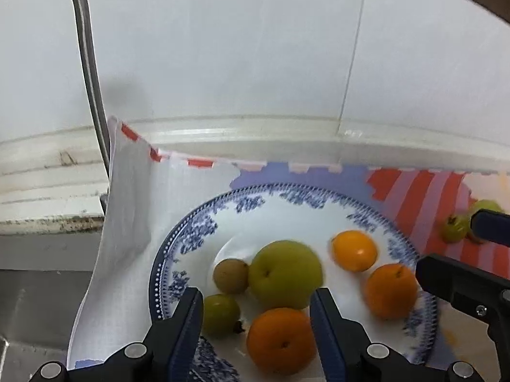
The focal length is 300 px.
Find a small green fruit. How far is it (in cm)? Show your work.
Location: (218, 314)
Opposite edges: (219, 293), (222, 337)
Size in the image = √((222 - 219)² + (337 - 293)²) = 44 px
Real size ≈ 2.8 cm
Distance = focal length · real size / size in the image = 300 · 2.8 / 44 = 19.1 cm
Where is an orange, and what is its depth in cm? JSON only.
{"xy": [282, 341], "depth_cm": 15.2}
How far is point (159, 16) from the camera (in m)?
0.21
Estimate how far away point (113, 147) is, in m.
0.19
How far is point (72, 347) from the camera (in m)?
0.17
